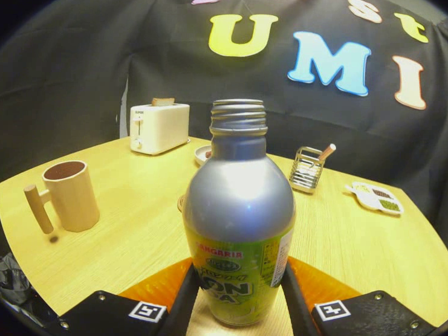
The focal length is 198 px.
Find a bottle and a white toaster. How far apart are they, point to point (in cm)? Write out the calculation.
Bottle: at (239, 221), depth: about 8.3 cm
White toaster: at (158, 127), depth: about 54.3 cm
Gap in the image plane: about 32.0 cm
Depth gap = 54.3 - 8.3 = 46.0 cm
Total distance = sqrt(gap in the image plane^2 + depth gap^2) = sqrt(32.0^2 + 46.0^2) = 56.0 cm
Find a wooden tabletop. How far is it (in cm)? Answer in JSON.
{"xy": [369, 257], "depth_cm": 25.2}
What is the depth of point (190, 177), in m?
0.457
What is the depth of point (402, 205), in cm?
43.4
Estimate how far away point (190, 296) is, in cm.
10.0
